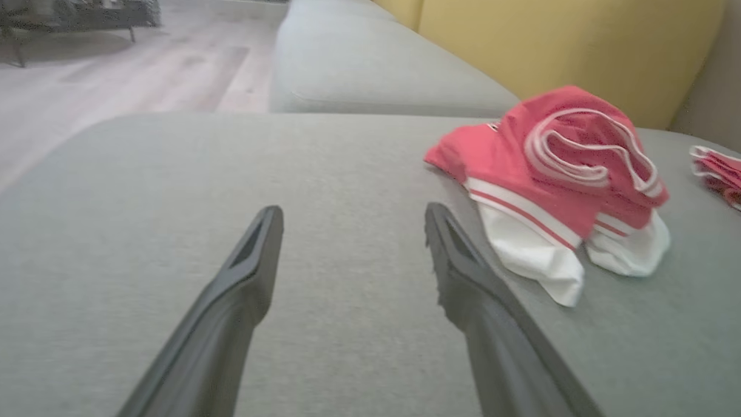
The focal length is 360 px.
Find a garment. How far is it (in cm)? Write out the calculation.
Location: (555, 180)
Endpoints: (487, 237), (643, 152)
Apparent size = sqrt((643 - 487)^2 + (237 - 152)^2) = 178 px
Physical size ≈ 13.5 cm
Distance = focal length * physical size / apparent size = 360 * 13.5 / 178 = 27.3 cm
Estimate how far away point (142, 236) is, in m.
0.268
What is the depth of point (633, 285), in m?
0.279
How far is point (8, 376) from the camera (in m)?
0.182
